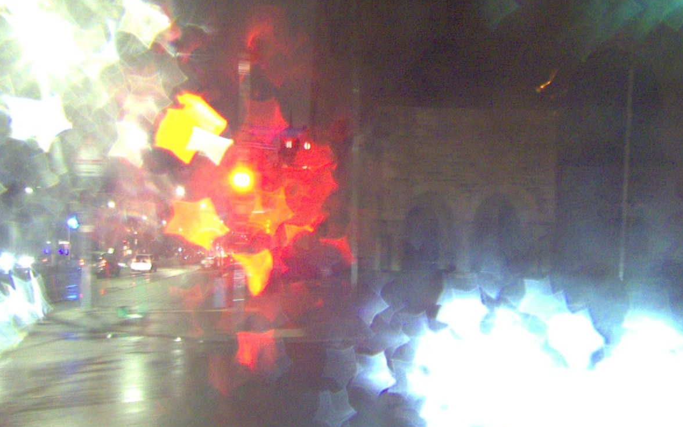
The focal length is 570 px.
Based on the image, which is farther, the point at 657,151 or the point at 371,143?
the point at 657,151

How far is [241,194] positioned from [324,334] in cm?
314

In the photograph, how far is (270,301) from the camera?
52.4 ft

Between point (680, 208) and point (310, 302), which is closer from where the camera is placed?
point (310, 302)

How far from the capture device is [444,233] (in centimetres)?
2848

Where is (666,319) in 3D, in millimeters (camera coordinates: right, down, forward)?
(2703, 859, 4941)

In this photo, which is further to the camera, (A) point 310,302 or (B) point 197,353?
(A) point 310,302

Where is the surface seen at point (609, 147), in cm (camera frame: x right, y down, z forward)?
(1427, -333, 3206)

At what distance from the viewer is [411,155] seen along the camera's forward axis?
73.3ft

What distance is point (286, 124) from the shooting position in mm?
11989

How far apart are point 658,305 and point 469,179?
17.2 meters

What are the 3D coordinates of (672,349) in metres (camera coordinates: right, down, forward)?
(2.10, 0.83, 3.76)

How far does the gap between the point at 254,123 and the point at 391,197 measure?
1094 centimetres

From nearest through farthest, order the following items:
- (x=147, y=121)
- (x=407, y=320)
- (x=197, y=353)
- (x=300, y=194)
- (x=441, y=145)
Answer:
(x=197, y=353)
(x=407, y=320)
(x=147, y=121)
(x=441, y=145)
(x=300, y=194)

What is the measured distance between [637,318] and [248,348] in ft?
19.1

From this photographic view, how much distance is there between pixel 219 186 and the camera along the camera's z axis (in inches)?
2352

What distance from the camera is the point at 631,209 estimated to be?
31.8 meters

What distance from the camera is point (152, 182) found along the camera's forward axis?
51.3 ft

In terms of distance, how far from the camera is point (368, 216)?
2751 cm

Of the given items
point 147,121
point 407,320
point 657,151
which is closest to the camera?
point 407,320

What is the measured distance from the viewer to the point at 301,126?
12.2 metres

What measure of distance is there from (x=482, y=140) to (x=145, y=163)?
1307 cm

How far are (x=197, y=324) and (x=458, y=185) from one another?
13.5 meters
